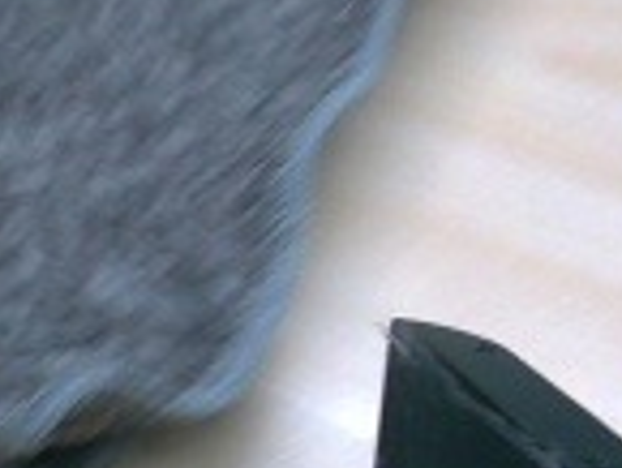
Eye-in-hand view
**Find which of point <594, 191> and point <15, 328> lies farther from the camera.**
point <594, 191>

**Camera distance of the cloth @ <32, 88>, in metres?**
0.193 metres

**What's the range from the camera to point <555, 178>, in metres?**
0.187 metres

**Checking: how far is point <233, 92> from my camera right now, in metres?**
0.195 metres

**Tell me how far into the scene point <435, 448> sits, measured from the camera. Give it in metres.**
0.090 metres

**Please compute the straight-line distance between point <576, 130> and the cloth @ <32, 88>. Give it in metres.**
0.107 metres

